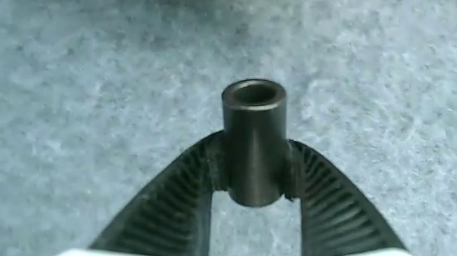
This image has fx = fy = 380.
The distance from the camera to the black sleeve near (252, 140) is 11 cm.
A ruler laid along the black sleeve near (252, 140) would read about 4 cm.
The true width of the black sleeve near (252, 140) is 2 cm.
